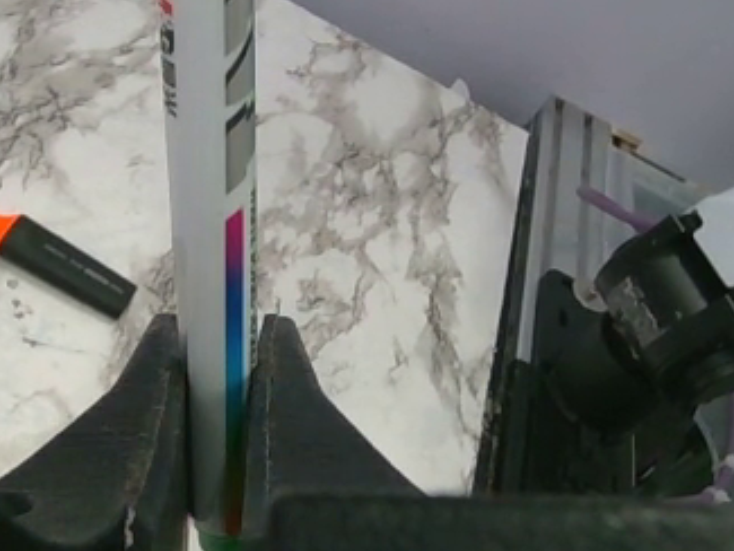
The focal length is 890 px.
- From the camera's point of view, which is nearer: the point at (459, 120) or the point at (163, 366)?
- the point at (163, 366)
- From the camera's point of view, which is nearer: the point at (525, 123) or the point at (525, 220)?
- the point at (525, 220)
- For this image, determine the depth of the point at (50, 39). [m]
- ~0.564 metres
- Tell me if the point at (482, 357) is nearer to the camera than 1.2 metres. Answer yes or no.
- yes
